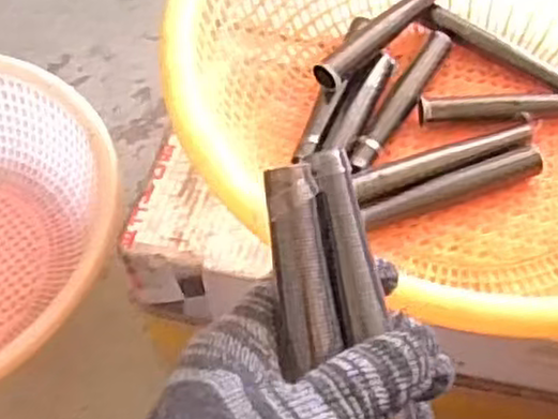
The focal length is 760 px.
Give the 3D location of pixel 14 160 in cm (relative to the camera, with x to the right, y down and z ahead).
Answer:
(-29.6, -6.0, 92.3)

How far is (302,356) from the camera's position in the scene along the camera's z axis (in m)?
0.26

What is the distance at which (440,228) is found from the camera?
53.0 centimetres

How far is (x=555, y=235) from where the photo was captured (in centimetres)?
52.1

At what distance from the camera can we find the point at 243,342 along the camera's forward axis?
10.10 inches

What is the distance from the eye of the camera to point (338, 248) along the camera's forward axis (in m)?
0.28

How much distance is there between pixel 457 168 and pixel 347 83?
10.8 cm

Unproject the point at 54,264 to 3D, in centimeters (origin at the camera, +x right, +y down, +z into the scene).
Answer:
(-23.3, 5.5, 85.9)

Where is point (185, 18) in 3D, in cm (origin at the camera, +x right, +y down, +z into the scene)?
(-5.6, -12.0, 48.0)

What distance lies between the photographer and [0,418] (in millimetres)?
798

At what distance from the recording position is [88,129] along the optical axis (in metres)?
0.80

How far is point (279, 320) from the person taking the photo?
10.48 inches

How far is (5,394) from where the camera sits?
31.63 inches

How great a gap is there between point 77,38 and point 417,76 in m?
0.60
